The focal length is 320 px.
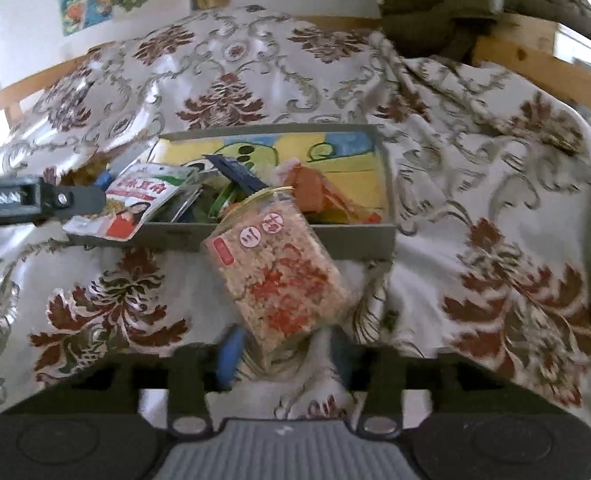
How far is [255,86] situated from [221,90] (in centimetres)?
6.5

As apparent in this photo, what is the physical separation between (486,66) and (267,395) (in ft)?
1.898

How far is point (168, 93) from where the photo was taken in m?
0.544

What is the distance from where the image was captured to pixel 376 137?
39.8cm

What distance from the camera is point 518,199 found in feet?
0.863

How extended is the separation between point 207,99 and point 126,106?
0.530ft

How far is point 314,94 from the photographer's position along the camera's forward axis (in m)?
0.561

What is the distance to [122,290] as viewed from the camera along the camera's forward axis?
0.259m

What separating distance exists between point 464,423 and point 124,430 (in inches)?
2.60

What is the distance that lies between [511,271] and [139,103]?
24.68 inches

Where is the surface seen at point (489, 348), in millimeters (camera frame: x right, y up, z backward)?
(136, -74, -187)

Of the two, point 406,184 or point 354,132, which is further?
point 354,132

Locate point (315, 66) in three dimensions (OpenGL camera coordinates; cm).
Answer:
(4.2, 34.6, -58.2)

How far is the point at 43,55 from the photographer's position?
85.8cm

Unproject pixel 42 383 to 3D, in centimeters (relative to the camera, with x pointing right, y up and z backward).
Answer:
(-18.0, -10.0, -16.0)

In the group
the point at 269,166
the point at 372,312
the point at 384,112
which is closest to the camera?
the point at 372,312

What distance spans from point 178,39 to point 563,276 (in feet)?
2.650

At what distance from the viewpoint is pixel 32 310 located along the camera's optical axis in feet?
0.728

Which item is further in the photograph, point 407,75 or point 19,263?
point 407,75

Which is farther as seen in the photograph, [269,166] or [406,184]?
[269,166]

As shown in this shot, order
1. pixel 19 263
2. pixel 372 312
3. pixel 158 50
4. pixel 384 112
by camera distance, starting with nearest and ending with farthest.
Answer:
pixel 372 312, pixel 19 263, pixel 384 112, pixel 158 50

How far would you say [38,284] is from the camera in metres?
0.242

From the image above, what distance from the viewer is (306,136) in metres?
0.443
